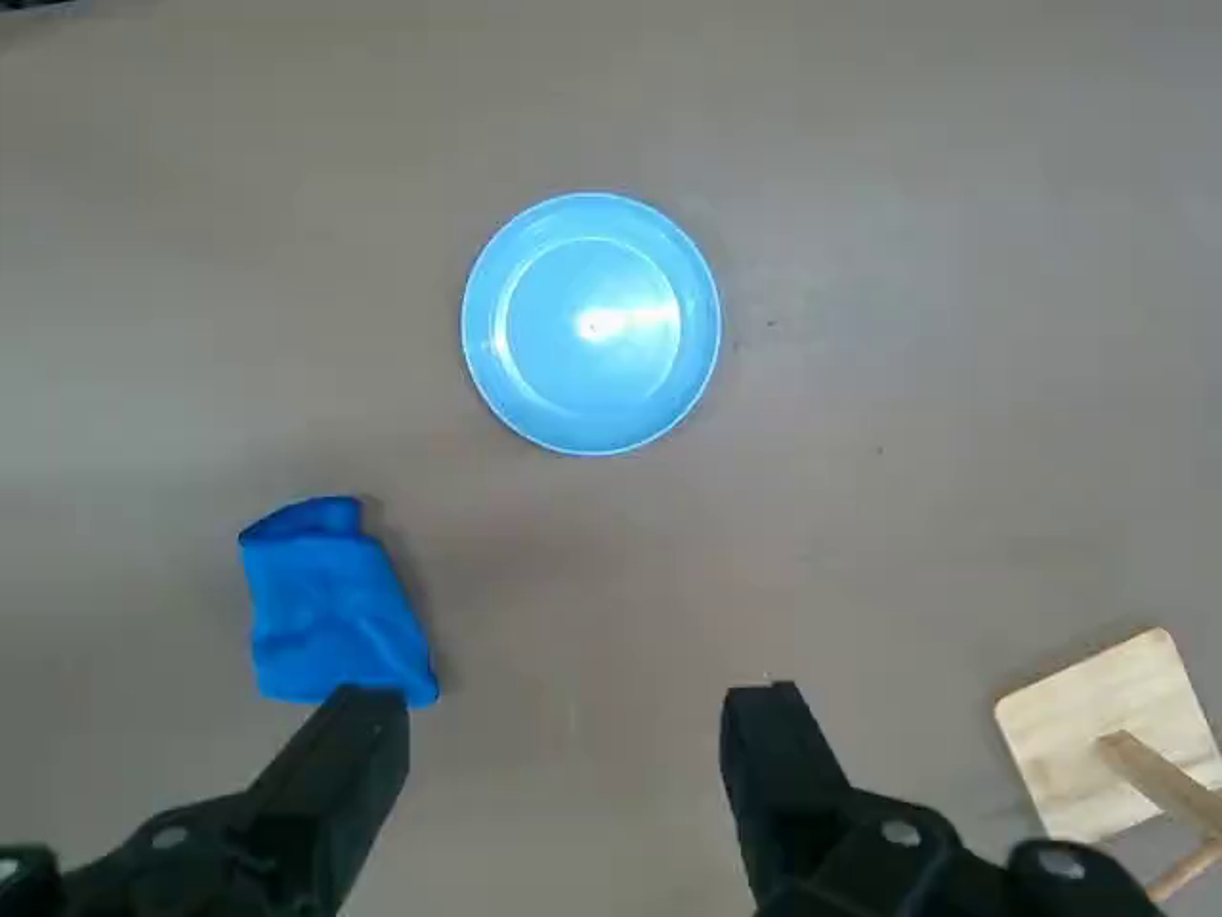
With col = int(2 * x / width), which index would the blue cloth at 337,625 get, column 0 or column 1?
column 0
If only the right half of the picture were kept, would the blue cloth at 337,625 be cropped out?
yes
